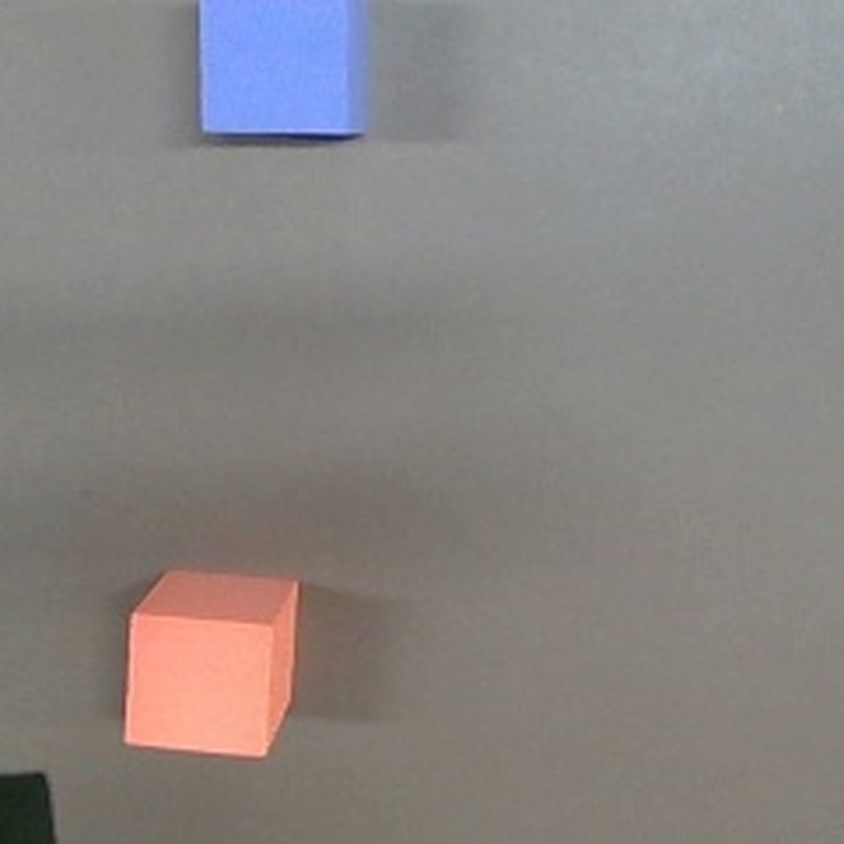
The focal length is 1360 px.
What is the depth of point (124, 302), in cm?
61.3
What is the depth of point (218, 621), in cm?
57.5
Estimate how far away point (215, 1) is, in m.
0.536
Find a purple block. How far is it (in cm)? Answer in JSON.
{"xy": [281, 61], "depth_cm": 53.8}
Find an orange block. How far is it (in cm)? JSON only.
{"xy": [211, 663], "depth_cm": 57.4}
